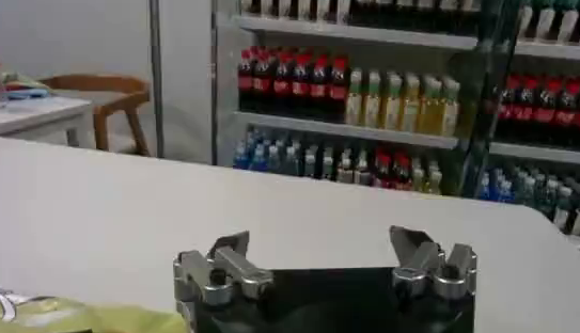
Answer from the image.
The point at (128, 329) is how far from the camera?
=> 32.7 centimeters
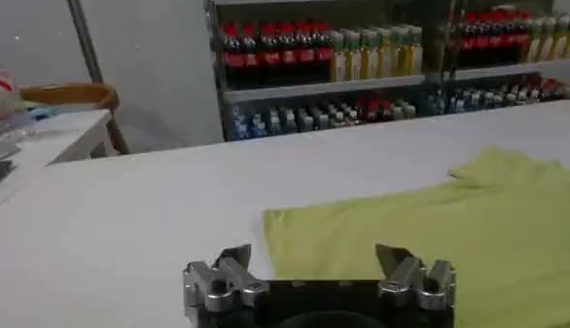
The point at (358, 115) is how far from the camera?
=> 151.2 centimeters
